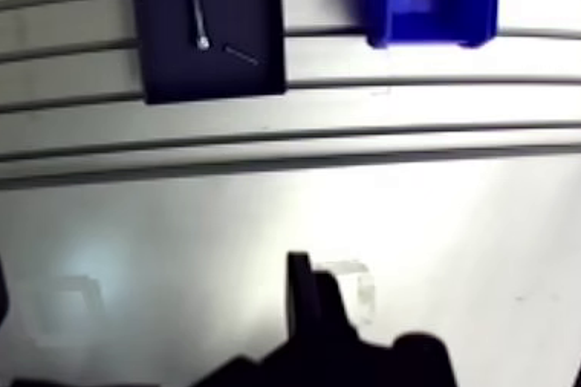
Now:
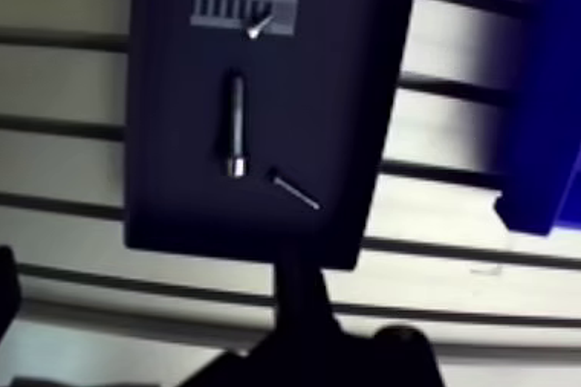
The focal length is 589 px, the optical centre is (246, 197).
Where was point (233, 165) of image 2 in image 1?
[200, 41]
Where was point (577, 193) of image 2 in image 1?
[414, 23]
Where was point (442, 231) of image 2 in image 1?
[341, 68]
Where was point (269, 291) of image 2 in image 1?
[241, 129]
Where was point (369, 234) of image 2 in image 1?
[294, 77]
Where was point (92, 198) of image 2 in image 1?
[122, 88]
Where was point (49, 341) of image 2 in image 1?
[103, 199]
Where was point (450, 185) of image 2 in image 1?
[337, 37]
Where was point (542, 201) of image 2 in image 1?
[380, 20]
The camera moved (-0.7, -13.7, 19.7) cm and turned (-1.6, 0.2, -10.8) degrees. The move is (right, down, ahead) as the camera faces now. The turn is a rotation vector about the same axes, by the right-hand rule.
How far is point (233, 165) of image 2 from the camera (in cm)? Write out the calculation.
In image 1: (200, 41)
Lens distortion: small
With the camera's turn undone = (200, 41) rotated by (1.6, -0.2, 10.8) degrees = (229, 17)
Shift in y = 17 − 165 = -148 px
Pixels from centre = 17 − 197 = -180 px
Depth = (focal length × move down − pixels from centre × move ahead) ÷ shift = (589 × (-13.7) − (-180) × 19.7) ÷ (-148) = (-8069.3 − (-3546)) ÷ (-148) = -4523.3 ÷ (-148) = 30.6 cm
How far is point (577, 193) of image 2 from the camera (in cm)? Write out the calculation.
In image 1: (414, 23)
Lens distortion: too large to triangulate
Depth by eye ≈ 30.4 cm
